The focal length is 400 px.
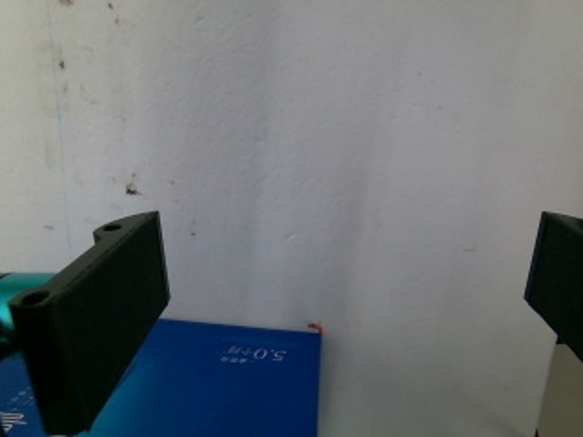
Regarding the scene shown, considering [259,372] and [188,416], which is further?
[259,372]

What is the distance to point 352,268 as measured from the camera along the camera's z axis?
225 millimetres

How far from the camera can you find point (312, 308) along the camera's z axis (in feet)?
0.760

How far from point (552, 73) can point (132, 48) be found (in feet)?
0.719

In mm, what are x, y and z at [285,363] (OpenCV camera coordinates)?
(-3, 74, 201)

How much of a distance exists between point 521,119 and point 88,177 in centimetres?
23.9

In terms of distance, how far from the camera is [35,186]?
9.11 inches

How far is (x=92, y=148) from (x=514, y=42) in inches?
9.12

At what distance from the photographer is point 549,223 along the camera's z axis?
89 mm

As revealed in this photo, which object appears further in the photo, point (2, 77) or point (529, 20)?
point (2, 77)

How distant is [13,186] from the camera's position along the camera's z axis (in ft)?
0.763

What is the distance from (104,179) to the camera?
0.744ft

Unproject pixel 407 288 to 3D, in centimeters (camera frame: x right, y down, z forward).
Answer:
(6.7, 4.0, 22.4)

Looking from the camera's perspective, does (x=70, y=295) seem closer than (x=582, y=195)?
Yes

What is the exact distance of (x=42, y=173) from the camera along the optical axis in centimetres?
22.9

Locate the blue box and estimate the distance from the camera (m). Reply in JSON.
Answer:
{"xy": [226, 383], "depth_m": 0.185}

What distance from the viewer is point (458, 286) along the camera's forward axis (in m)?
0.221

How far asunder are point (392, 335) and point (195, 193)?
0.462 feet
